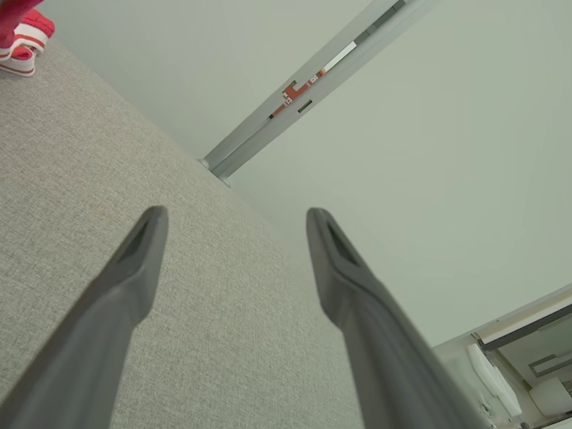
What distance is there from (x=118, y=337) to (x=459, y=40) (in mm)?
822

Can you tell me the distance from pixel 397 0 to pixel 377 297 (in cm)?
72.7

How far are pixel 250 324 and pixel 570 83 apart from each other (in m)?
0.859

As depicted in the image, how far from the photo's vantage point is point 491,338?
145.90 inches

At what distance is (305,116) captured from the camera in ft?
2.489

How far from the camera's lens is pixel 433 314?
1197mm

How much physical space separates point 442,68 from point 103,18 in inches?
26.36

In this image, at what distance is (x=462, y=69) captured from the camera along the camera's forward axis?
2.447 ft

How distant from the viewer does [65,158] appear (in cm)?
25.6

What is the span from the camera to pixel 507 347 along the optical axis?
3900mm

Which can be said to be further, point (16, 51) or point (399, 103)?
point (399, 103)

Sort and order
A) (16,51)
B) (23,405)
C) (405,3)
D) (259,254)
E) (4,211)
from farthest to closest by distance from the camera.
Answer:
1. (405,3)
2. (259,254)
3. (16,51)
4. (4,211)
5. (23,405)

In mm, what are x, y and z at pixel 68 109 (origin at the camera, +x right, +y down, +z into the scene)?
(-203, -99, 294)

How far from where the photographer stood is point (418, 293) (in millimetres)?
1128

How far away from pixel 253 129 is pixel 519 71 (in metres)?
0.547

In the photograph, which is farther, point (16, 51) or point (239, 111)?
point (239, 111)

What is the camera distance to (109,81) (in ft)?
2.148

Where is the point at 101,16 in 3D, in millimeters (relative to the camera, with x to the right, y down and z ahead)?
(-341, -373, 588)

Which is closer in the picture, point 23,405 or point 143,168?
point 23,405

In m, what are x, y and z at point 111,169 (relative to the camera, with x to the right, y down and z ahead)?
(-0.157, -0.041, 0.295)

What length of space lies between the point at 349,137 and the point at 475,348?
279.9 centimetres

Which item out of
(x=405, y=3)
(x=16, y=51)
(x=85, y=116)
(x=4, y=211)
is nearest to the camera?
(x=4, y=211)

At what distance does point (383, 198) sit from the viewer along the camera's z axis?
35.67 inches
